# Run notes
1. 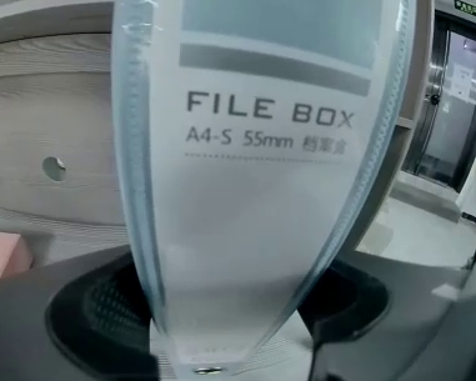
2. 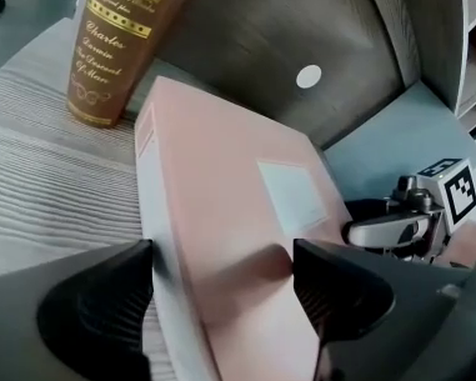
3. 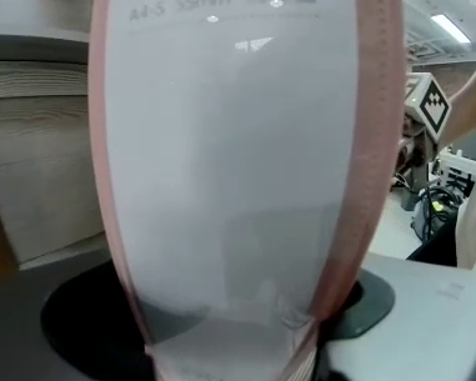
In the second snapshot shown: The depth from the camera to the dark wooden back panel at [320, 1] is 17.3 cm.
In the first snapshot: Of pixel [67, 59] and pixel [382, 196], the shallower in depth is pixel [67, 59].
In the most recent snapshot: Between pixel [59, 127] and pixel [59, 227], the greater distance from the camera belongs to pixel [59, 227].
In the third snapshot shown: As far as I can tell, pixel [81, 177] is 28.4 cm from the camera.
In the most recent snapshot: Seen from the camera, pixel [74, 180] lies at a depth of 27.3 cm.
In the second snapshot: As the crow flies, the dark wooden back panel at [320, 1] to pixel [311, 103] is 20.4 cm.
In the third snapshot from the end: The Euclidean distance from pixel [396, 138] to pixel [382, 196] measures 10.0 cm.
